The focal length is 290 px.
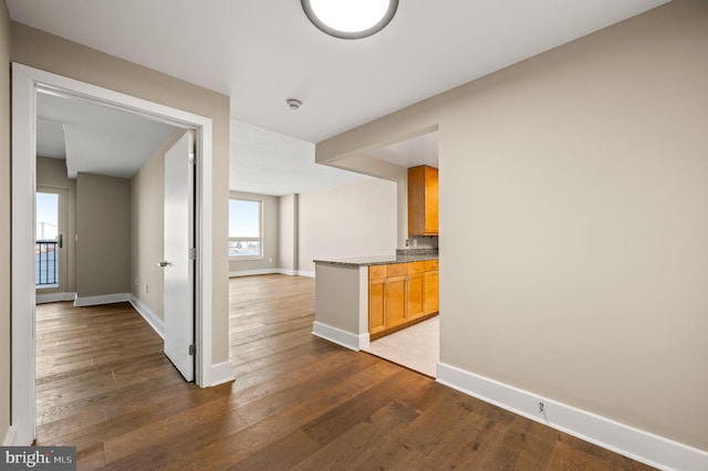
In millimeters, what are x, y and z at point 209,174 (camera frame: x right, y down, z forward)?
(-1119, -476, 2285)

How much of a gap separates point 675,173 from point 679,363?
0.94m

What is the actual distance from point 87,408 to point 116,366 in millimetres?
736

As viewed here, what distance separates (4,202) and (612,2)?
10.4 feet

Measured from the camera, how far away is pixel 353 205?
25.1 feet

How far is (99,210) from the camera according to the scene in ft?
17.3

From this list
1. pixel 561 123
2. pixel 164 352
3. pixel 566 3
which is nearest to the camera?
pixel 566 3

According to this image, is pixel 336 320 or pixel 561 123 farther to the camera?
pixel 336 320

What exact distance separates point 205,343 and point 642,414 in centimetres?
275

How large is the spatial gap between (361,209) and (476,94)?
210 inches

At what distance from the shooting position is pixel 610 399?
1.63m

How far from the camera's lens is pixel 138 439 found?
1667 millimetres

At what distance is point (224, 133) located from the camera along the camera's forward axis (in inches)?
94.0

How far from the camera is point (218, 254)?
7.72ft

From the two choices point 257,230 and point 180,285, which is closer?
point 180,285

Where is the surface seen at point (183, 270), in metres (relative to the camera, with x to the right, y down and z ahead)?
(-1.42, 0.29, 2.44)

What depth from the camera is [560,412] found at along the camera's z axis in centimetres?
177

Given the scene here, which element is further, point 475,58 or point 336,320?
point 336,320

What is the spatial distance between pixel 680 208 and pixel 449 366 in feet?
5.46

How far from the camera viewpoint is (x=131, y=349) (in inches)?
119

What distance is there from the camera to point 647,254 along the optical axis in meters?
1.53

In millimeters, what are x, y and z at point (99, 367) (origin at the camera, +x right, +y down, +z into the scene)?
(-2252, 1168, 2604)

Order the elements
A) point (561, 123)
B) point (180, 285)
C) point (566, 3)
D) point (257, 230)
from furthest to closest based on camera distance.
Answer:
1. point (257, 230)
2. point (180, 285)
3. point (561, 123)
4. point (566, 3)
